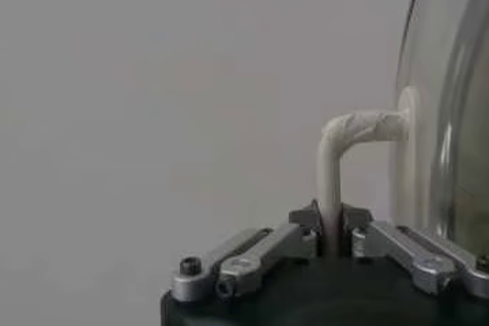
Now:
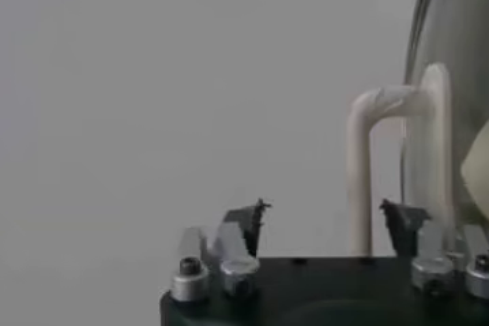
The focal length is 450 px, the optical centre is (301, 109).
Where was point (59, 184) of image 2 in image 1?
[80, 167]
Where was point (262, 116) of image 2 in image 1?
[286, 115]
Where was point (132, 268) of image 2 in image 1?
[146, 256]
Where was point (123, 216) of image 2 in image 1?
[140, 203]
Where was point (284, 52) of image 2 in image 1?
[313, 52]
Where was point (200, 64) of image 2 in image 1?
[229, 58]
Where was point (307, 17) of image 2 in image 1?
[338, 18]
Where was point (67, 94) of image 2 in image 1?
[94, 78]
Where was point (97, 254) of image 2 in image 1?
[112, 239]
